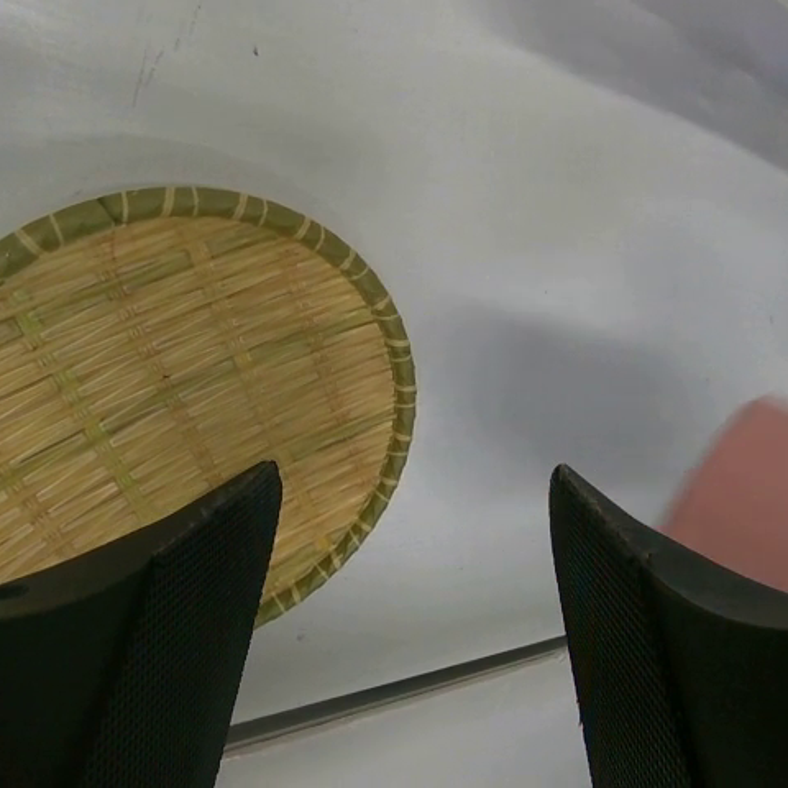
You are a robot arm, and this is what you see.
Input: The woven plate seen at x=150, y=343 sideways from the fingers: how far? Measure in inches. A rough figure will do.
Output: Maybe 4 in left.
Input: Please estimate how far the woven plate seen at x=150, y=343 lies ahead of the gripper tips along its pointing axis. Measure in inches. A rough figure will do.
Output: The woven plate seen at x=150, y=343 is 3 in ahead.
